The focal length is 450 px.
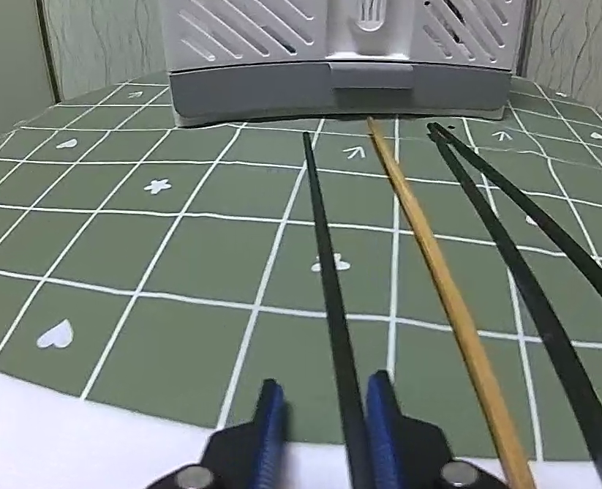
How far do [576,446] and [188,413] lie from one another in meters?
0.121

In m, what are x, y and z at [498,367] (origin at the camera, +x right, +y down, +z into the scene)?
(0.066, 0.040, 0.136)

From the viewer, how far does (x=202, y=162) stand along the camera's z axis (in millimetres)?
246

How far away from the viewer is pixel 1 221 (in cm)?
21.2

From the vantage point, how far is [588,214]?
8.08 inches

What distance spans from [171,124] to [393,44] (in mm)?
159

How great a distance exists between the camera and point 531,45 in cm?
61.4

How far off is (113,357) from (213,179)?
0.116 m

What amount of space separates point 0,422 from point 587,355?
8.16 inches

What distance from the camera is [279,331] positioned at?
5.90 inches

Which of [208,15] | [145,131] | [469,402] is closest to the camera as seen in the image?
[469,402]

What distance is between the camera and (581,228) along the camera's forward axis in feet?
0.638

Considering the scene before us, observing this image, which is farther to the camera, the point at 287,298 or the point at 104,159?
the point at 104,159

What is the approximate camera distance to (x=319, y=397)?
0.129 metres

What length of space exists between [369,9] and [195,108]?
0.421 ft

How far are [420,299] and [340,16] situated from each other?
19.4cm

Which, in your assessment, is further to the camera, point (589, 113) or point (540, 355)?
point (589, 113)

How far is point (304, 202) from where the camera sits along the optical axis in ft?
0.689

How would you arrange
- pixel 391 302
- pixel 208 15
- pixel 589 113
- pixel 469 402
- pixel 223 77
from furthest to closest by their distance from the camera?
pixel 589 113 > pixel 223 77 > pixel 208 15 > pixel 391 302 > pixel 469 402

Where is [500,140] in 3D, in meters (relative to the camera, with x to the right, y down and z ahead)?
(0.130, -0.071, 0.272)

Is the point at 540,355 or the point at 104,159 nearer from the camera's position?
the point at 540,355

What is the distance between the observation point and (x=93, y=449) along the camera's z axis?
113 millimetres

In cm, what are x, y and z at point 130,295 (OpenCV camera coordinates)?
(-6.6, 1.9, 16.5)
